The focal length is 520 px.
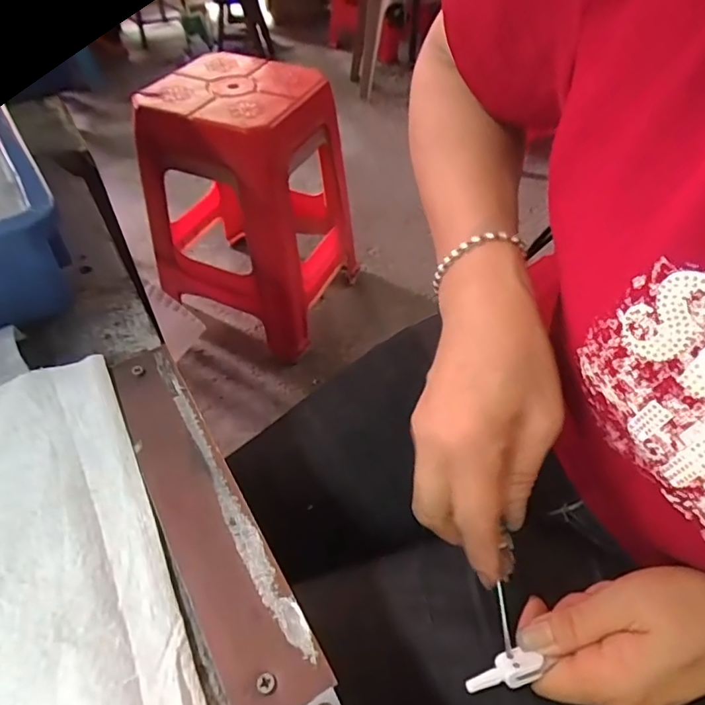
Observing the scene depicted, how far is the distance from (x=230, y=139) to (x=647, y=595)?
919mm

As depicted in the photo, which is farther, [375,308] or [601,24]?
[375,308]

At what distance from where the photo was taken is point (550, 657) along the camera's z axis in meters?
0.267

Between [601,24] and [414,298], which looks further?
[414,298]

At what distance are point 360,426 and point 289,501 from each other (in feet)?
0.240

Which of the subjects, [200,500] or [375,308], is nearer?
[200,500]

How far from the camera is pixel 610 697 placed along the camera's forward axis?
0.792ft

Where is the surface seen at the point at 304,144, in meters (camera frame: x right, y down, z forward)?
(-0.093, -0.403, 1.007)

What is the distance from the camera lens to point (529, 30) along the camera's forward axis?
24.6 centimetres

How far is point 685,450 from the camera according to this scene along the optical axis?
0.217 metres

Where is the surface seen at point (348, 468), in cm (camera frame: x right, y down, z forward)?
(-0.3, 8.3, 37.1)

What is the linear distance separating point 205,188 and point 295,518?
111.8 cm

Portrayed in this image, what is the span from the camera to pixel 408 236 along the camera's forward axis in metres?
1.460

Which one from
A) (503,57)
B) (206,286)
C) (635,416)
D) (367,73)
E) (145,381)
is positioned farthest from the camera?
(367,73)

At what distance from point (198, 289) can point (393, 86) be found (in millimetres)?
1578

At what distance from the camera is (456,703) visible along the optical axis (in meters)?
0.267

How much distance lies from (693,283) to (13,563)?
301 mm

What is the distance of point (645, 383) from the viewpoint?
21.9 cm

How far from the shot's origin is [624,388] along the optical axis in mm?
228

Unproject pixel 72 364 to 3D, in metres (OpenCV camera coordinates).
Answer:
(-0.159, 0.007, 0.296)

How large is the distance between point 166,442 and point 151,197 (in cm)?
98.1

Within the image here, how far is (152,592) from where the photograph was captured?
0.218 m

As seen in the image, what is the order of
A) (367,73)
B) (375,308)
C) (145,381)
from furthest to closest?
(367,73) > (375,308) > (145,381)
